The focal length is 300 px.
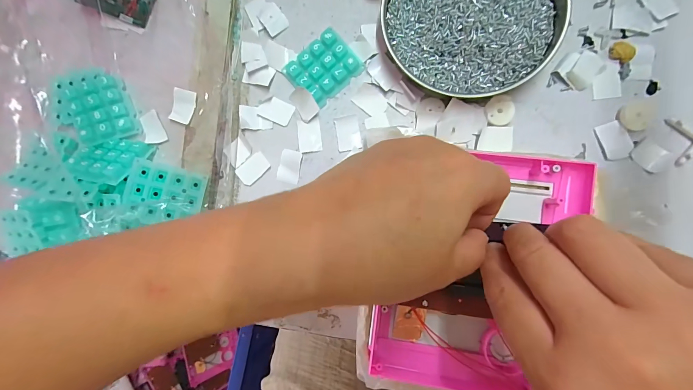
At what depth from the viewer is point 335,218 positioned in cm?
11.5

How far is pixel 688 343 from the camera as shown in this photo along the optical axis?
0.307 feet

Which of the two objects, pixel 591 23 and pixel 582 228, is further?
pixel 591 23

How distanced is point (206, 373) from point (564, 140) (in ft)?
2.835

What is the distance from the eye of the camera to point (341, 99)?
26.8 centimetres

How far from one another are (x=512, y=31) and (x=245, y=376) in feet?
2.003

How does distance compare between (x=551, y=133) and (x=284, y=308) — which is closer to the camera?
(x=284, y=308)

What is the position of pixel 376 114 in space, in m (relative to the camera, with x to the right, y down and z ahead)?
(0.026, -0.070, 0.263)

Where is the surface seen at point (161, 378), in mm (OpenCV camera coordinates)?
(-461, 458, 758)

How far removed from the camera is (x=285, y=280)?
0.105 metres

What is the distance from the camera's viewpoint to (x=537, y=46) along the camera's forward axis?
0.758ft

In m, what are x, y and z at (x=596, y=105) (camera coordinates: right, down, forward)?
(0.200, -0.071, 0.243)

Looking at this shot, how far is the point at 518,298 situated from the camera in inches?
5.34

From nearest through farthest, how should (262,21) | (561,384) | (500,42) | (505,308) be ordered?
(561,384), (505,308), (500,42), (262,21)

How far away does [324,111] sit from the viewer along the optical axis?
269 mm

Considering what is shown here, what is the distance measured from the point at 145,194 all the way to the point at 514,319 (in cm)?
27.1

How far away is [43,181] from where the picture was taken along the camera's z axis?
26.1 cm

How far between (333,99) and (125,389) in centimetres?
88.8

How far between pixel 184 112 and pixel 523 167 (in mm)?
283

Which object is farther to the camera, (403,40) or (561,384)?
(403,40)

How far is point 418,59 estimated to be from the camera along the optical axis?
0.811ft

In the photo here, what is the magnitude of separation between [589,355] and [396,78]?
219 millimetres

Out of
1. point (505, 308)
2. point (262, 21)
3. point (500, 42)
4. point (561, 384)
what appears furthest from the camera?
point (262, 21)
